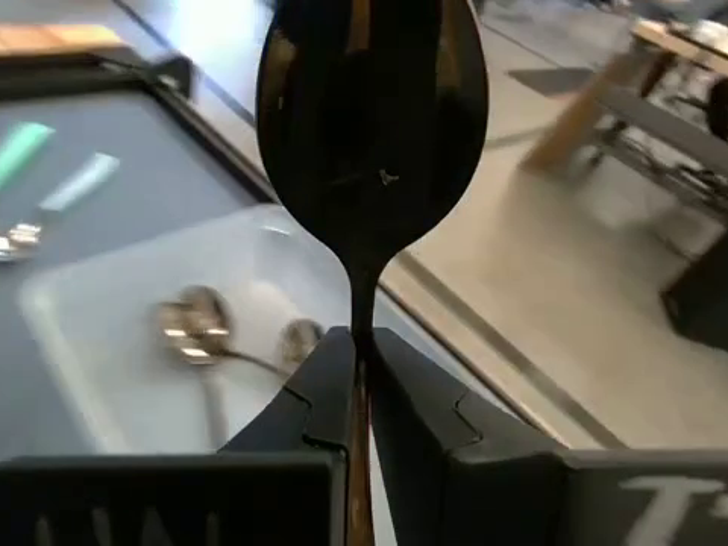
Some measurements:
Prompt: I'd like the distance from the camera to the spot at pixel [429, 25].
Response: About 9.1 cm

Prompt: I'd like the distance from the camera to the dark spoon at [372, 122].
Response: About 9.5 cm

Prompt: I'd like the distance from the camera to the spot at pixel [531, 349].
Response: About 175.6 cm

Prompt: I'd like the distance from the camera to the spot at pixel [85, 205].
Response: About 39.8 cm

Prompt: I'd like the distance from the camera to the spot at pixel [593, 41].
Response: About 462.9 cm

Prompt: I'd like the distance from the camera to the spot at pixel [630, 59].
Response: About 246.1 cm

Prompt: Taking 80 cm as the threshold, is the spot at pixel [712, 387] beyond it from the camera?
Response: Yes

